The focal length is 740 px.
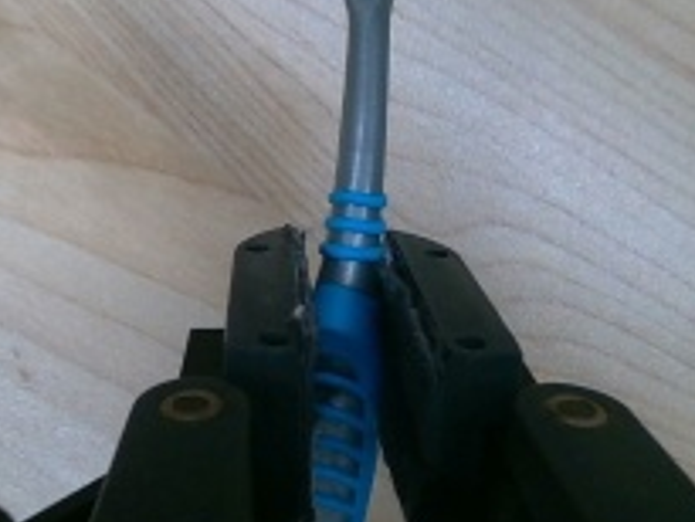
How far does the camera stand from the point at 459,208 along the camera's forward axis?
0.148 meters

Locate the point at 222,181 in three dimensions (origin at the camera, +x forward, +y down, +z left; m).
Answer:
(0.143, -0.016, 0.025)

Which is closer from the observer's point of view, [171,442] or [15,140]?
[171,442]

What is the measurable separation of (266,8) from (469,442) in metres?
0.099

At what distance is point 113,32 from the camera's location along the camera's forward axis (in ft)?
0.462

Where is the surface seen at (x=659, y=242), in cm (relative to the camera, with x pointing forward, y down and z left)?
(15.2, -0.4, -6.1)

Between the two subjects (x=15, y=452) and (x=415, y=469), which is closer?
(x=415, y=469)

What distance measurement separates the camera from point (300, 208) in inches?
5.68

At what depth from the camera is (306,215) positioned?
0.473 feet

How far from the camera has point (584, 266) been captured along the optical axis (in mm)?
151

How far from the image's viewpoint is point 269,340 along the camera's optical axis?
81 mm

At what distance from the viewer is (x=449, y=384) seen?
7.8 cm

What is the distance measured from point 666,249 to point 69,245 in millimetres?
118

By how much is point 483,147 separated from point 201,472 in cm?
10.3

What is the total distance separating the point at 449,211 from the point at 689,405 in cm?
6.1

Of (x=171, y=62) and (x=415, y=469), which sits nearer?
(x=415, y=469)

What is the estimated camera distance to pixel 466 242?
0.485 feet
